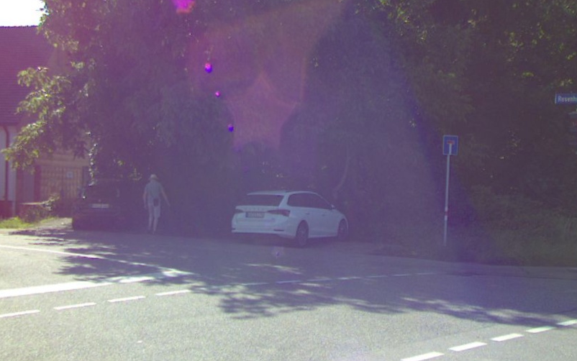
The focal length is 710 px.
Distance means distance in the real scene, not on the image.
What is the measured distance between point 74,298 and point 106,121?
13367 millimetres

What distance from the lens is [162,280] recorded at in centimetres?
1011

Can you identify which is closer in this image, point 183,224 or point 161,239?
point 161,239

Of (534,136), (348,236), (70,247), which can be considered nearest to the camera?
(70,247)

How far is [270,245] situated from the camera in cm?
1721

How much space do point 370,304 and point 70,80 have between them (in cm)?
1522

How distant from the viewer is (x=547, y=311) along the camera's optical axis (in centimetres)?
870

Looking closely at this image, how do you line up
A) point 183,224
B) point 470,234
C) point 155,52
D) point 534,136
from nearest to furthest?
point 470,234 → point 155,52 → point 183,224 → point 534,136

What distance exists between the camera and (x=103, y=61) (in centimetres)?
2124

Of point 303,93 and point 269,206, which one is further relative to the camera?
point 303,93

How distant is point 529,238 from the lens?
1829 cm

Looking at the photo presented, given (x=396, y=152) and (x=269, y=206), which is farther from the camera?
(x=396, y=152)

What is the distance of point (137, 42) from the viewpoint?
1758 cm

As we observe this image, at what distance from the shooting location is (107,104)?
69.6 feet

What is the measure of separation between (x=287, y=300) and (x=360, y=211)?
1476 centimetres

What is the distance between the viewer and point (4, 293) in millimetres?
9023

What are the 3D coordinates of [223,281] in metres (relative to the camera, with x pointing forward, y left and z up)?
(10.12, 0.94, -1.39)

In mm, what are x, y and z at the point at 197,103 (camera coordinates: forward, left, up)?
(17698, 2272, 1839)

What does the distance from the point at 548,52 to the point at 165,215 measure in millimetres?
14302

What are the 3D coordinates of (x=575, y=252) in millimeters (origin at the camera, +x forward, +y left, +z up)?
(16478, -6466, -1581)

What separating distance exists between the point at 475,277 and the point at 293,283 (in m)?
3.85

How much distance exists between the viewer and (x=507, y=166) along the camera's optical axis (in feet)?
87.0

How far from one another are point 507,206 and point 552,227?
169 centimetres
